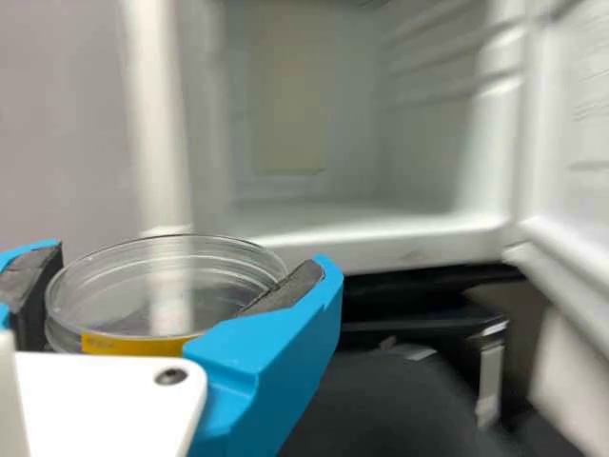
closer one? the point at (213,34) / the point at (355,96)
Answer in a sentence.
The point at (213,34) is the nearer one.
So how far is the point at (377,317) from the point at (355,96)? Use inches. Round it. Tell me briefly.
Approximately 15 inches.
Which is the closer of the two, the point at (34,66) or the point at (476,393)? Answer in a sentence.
The point at (34,66) is nearer.
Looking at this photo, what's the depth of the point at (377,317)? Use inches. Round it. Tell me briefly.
Maybe 15 inches.
